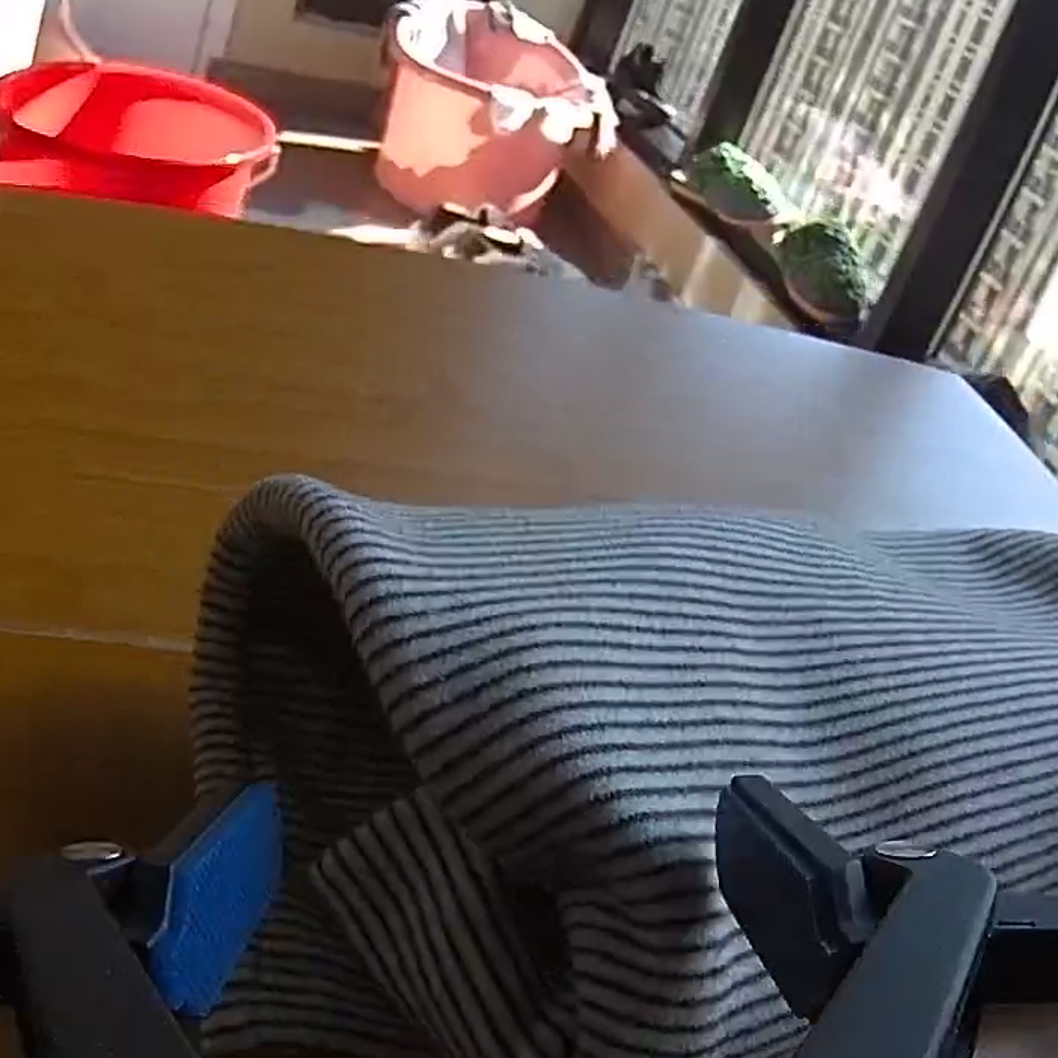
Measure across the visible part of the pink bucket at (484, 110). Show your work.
Physical size ≈ 44.4 cm
Opposite edges: (385, 102), (620, 122)
Size in pixels = sqrt((620 - 385)^2 + (122 - 102)^2) = 236 px
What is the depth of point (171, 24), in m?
2.22
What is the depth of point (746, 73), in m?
1.91
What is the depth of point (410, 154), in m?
2.03
